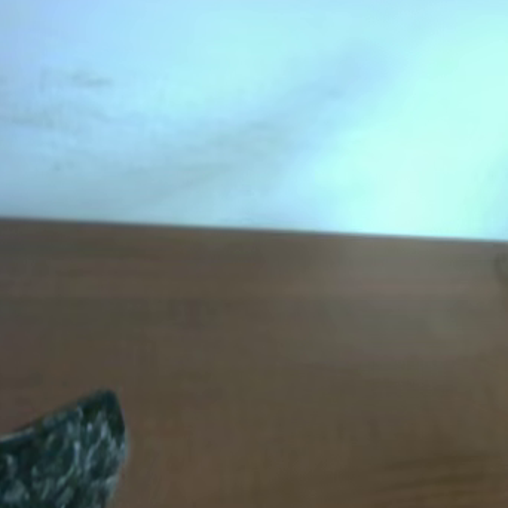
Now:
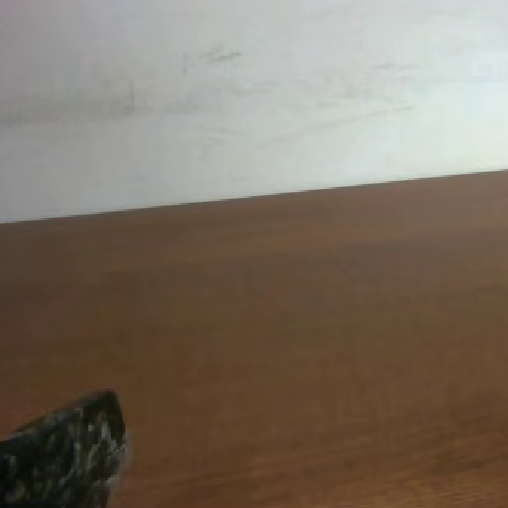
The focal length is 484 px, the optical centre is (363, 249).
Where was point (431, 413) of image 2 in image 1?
[232, 491]
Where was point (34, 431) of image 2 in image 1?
on the gripper
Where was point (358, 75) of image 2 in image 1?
[231, 127]
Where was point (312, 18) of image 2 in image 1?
[193, 67]
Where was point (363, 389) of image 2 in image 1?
[173, 463]
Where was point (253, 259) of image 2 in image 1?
[88, 300]
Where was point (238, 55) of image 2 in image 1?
[108, 84]
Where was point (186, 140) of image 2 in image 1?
[34, 154]
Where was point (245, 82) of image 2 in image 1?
[112, 111]
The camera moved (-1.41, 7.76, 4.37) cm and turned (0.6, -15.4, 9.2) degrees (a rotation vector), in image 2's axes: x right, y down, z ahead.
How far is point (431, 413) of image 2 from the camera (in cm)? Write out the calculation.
In image 1: (232, 491)
Lens distortion: small
Corrected for the turn = (232, 491) rotated by (-0.6, 15.4, -9.2) degrees = (404, 499)
Parallax in y = 499 − 413 = 86 px
Pixels from centre = 499 − 249 = 250 px
Depth = (focal length × move down − pixels from centre × move ahead) / parallax = (484 × 7.76 − 250 × 4.37) / 86 = (3755.84 − 1092.5) / 86 = 2663.34 / 86 = 31.0 cm
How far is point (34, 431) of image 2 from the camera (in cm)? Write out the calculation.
In image 1: it moves with the camera, so can't triangulate
Depth by eye ≈ 7.2 cm
